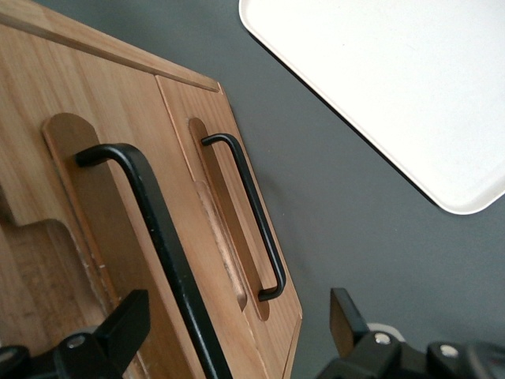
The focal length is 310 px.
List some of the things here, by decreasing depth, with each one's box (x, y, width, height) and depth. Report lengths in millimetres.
1. white tray: [240, 0, 265, 214]; 344 mm
2. wooden cabinet: [0, 0, 301, 378]; 134 mm

